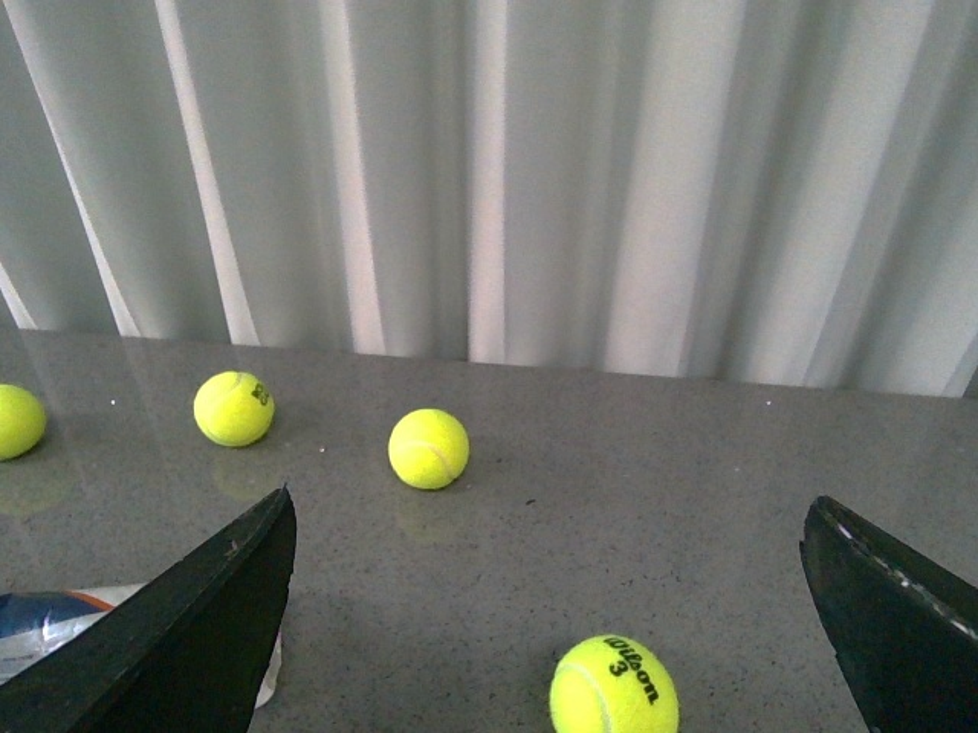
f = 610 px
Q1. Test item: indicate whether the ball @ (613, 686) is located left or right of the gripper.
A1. Looks like right.

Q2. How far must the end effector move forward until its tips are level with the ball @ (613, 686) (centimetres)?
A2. Looks like 10.7 centimetres.

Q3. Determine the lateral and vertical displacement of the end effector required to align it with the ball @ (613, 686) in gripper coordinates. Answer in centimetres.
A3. Move the gripper 5.3 centimetres to the right and 21.6 centimetres down.

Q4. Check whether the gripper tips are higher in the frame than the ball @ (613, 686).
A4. Yes.

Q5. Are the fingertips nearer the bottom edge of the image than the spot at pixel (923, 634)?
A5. No.

